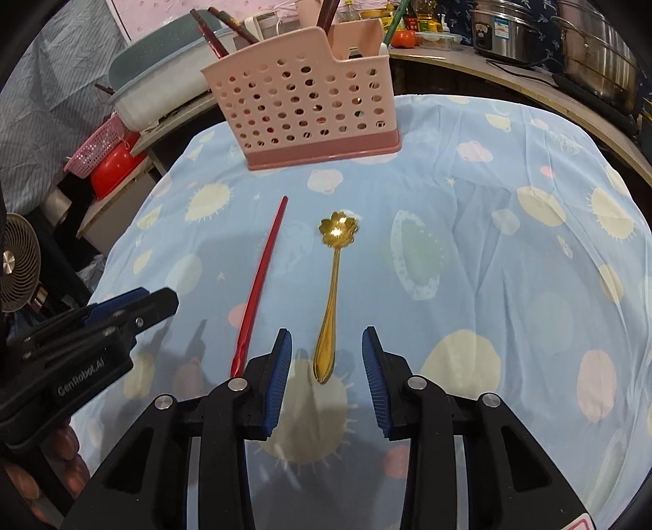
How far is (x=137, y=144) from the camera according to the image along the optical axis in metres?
0.467

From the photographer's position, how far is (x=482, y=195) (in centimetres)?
17.7

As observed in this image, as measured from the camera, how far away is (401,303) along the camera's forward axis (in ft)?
0.488

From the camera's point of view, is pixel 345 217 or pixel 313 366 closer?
pixel 313 366

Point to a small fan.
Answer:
[16,261]

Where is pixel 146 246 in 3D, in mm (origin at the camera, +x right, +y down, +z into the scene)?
(-222, -34, 249)

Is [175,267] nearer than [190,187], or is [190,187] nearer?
[175,267]

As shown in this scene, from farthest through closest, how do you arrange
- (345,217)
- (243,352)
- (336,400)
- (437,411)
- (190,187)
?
(190,187) > (345,217) > (243,352) > (336,400) > (437,411)

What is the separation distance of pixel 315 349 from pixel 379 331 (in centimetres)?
3.9

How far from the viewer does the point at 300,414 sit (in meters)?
0.125

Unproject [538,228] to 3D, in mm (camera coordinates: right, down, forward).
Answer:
(165, -36, 145)

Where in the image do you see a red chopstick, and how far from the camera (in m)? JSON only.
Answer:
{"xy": [261, 277], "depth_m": 0.181}

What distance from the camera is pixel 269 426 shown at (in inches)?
2.71

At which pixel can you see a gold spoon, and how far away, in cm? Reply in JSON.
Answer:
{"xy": [334, 285], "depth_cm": 16.6}

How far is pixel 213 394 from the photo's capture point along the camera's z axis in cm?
7.0

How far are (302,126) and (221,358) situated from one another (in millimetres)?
225

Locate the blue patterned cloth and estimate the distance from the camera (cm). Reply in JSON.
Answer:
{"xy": [509, 285], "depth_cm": 13.3}

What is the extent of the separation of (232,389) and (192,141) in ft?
1.791

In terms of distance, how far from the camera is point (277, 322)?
0.526 ft

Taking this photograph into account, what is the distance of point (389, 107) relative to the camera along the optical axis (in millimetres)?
201

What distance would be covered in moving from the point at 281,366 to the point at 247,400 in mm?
26
